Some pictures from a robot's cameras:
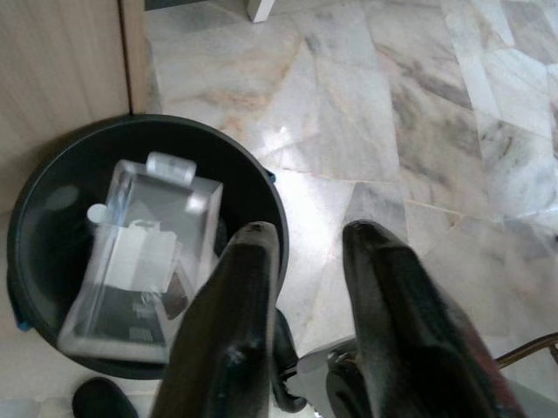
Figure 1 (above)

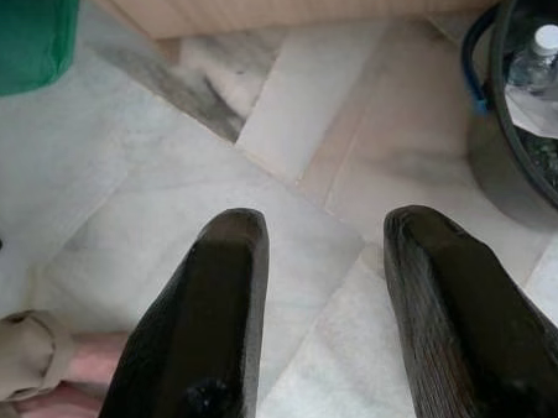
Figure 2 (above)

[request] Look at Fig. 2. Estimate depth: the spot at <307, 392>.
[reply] 66.2 cm
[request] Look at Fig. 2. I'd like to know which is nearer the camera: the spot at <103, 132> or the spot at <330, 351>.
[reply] the spot at <330, 351>
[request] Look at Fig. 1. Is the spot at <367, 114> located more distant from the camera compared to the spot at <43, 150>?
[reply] yes
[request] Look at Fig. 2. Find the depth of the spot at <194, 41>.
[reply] 75.4 cm
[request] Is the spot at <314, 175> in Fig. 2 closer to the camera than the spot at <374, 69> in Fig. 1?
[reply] yes
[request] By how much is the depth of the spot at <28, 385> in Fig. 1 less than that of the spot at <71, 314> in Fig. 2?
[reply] 22.3 cm
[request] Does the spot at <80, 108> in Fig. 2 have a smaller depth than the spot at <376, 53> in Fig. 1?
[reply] yes
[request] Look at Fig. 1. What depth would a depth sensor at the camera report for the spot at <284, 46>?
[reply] 86.1 cm
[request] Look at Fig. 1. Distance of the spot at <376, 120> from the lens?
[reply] 91.3 cm
